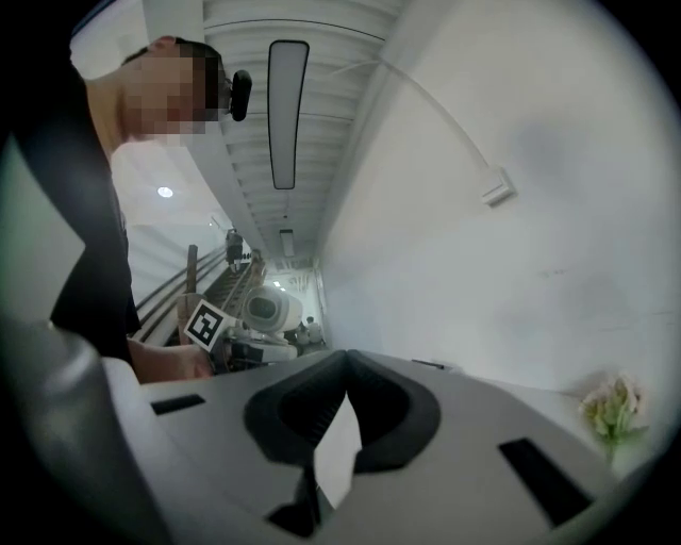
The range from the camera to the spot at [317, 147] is 1.4 m.
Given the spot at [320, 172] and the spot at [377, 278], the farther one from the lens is the spot at [320, 172].
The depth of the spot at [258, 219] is 2.4 m.
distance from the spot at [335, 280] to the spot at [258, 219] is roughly 1.6 m
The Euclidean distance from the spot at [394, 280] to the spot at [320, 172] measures 1.6 m.
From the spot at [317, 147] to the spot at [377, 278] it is 1.4 m.
